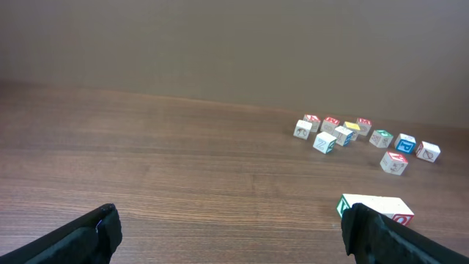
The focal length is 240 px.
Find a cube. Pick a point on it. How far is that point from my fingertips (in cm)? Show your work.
Where the fingertips would meet: pixel (232, 216), depth ≈ 9.5 cm
Cube: pixel (325, 141), depth ≈ 46.8 cm
Ahead = object depth - fingertip depth = 46.8 - 9.5 = 37.3 cm
Right of the fingertips ≈ 17.8 cm
Down from the fingertips ≈ -1.5 cm
Straight-line distance = √(ahead² + right² + down²) = √(37.3² + 17.8² + (-1.5)²) = 41.4 cm
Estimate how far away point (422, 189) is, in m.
0.419
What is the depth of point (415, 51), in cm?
58.1
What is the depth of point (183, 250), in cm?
26.3
